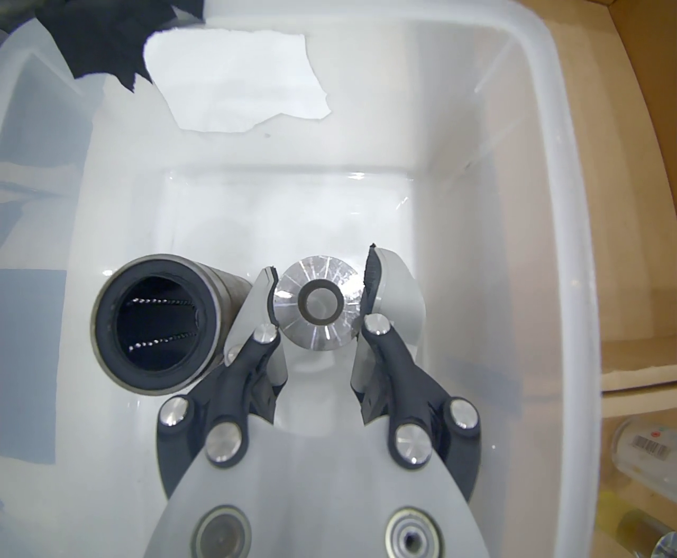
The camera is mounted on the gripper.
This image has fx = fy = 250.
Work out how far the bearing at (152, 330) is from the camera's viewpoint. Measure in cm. 10.5 cm.
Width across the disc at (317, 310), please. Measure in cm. 3.8 cm.
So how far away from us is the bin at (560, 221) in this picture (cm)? 6.8 cm.
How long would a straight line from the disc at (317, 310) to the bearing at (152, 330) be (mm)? 70 mm.
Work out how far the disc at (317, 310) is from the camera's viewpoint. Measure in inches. 4.4 in.
